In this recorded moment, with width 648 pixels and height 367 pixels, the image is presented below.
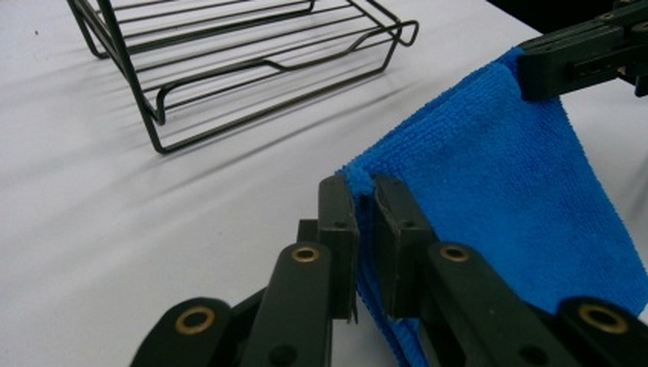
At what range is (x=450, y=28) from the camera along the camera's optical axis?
0.368m

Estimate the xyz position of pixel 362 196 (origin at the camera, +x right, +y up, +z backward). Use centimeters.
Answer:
(1.1, -0.4, -9.3)

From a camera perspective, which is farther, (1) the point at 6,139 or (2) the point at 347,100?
(2) the point at 347,100

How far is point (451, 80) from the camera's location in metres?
0.304

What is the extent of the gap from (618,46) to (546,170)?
2.44 inches

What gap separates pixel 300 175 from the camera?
0.208 m

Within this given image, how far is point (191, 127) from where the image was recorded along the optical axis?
21.5cm

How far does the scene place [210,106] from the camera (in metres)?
0.229

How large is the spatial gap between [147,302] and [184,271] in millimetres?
20

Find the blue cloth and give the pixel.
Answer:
(495, 190)

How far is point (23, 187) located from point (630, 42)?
30.3cm

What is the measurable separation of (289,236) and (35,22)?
0.258 m

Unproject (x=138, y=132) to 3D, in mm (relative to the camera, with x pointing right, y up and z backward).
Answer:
(-116, 32, -205)

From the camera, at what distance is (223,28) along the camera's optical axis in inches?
11.29

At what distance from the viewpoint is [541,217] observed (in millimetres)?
159

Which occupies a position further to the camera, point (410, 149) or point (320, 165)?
point (320, 165)

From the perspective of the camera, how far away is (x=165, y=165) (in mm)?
194

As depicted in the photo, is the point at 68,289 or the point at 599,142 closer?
the point at 68,289
